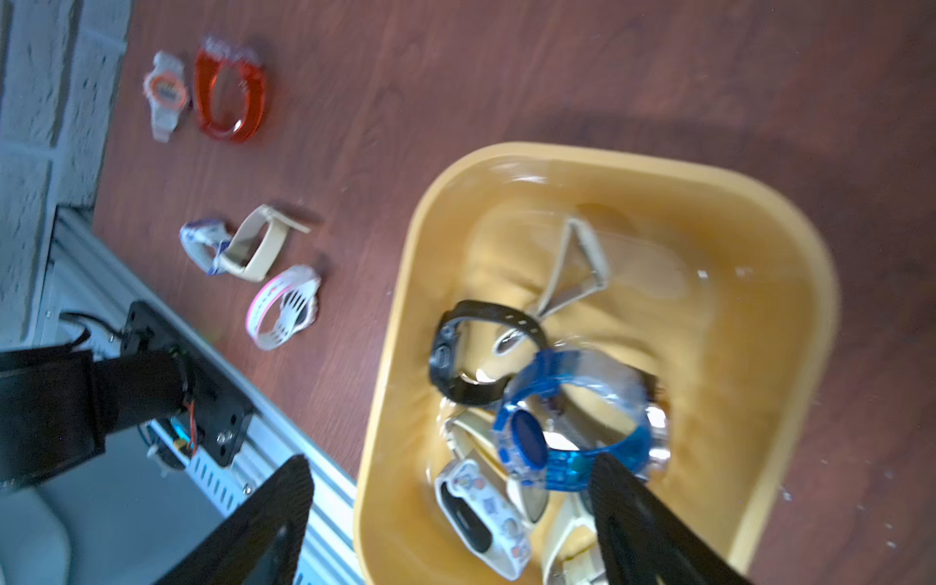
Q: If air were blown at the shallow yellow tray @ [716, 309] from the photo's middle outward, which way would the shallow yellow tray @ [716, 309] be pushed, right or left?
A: right
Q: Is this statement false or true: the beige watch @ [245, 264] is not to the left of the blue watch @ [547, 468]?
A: false
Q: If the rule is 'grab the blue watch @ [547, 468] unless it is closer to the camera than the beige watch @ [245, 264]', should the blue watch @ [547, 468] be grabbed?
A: no
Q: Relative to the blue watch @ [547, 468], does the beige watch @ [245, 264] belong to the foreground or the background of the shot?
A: the background
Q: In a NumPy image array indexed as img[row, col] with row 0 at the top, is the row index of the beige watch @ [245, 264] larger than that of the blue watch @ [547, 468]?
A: no
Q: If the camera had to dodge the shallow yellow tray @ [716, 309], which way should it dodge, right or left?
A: left
